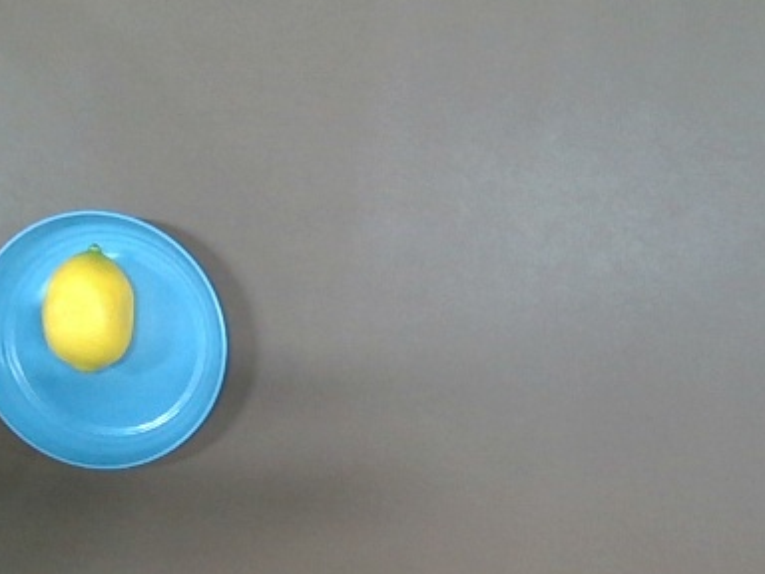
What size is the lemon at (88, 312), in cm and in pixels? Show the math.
Physical size ≈ 7.6 cm
Edge pixels: (64, 263), (113, 361)
Apparent size = √((113 − 64)² + (361 − 263)²) = 110 px
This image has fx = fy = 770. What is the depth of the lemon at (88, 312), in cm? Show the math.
Depth = focal length × physical size ÷ apparent size = 770 × 7.6 ÷ 110 = 53.2 cm
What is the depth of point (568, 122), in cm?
58.0
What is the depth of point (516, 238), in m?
0.59
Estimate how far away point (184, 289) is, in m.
0.59
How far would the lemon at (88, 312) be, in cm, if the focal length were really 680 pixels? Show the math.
Depth = focal length × physical size ÷ apparent size = 680 × 7.6 ÷ 110 = 47.0 cm
